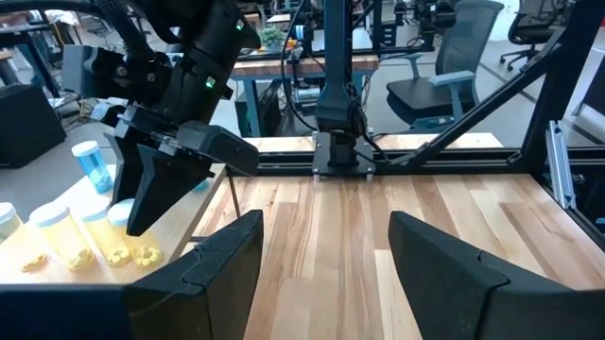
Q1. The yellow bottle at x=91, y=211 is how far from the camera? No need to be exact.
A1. 25 cm

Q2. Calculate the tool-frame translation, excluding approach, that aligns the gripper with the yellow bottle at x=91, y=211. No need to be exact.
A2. Left 19 cm, then down 6 cm

